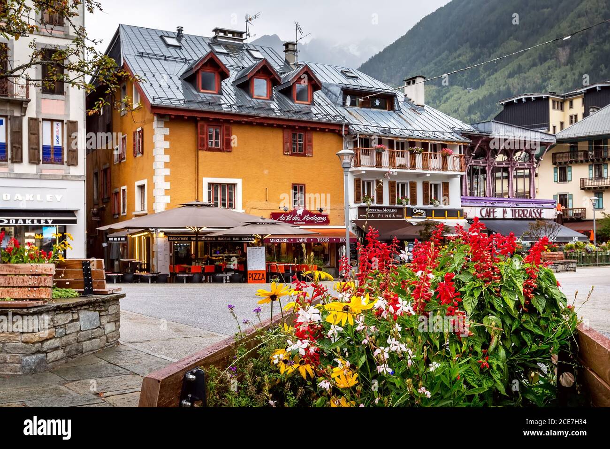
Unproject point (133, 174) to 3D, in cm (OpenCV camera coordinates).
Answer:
(-804, -231, 3136)

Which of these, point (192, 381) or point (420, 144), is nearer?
point (192, 381)

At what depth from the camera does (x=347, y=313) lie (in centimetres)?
332

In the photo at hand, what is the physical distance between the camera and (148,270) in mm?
26172

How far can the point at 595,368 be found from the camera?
10.5 ft

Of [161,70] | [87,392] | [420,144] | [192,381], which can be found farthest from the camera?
[420,144]

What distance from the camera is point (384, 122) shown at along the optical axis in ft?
120

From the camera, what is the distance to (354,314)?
3338 mm

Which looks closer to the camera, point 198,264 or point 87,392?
point 87,392

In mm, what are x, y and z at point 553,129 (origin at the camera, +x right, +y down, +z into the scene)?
(23490, -8983, 63406)

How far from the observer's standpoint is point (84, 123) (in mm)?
27688

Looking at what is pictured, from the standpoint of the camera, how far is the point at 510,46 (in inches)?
2036

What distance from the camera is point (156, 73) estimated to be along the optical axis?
3073cm

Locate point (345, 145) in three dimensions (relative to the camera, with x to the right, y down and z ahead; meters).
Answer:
(2.02, -3.98, 33.78)

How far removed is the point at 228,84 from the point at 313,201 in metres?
6.94

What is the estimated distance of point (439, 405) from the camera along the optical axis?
317 cm

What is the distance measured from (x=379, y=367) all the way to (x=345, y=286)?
0.73m

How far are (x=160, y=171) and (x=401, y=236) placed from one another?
12.1 metres

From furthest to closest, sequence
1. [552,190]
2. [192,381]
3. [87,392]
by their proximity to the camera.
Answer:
[552,190]
[87,392]
[192,381]

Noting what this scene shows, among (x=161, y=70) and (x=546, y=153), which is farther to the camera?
(x=546, y=153)

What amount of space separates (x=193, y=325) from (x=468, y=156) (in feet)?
115

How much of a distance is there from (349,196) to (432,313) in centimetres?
3161

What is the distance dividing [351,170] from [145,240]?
1109 cm
